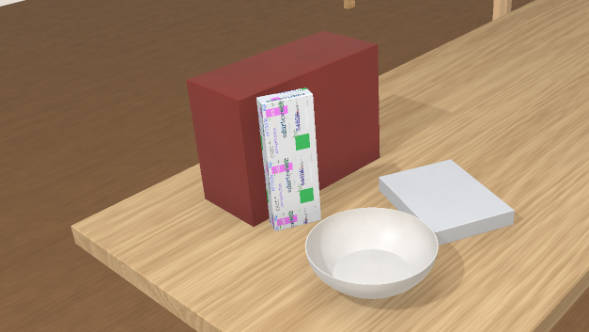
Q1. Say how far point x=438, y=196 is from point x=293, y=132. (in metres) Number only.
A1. 0.20

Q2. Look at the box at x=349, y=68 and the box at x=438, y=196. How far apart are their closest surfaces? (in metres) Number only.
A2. 0.06

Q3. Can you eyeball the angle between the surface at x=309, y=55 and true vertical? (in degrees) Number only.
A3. 90

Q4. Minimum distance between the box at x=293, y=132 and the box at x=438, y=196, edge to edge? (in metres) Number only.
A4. 0.09

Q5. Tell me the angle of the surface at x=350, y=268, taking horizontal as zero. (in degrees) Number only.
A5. 0

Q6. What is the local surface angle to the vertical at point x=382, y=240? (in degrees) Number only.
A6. 48

